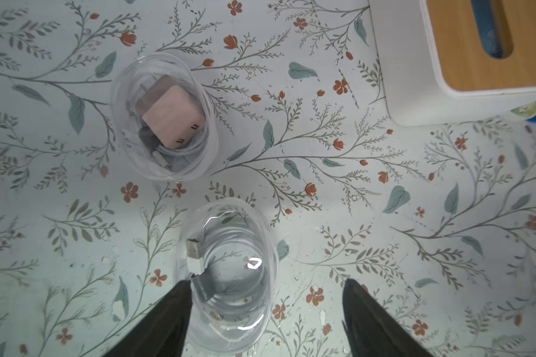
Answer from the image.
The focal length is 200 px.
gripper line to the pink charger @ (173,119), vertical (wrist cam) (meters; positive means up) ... 0.053
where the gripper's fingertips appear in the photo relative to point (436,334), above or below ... above
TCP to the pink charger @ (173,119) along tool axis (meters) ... 0.105
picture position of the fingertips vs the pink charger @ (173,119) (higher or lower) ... lower
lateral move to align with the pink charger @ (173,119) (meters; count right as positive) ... -0.081
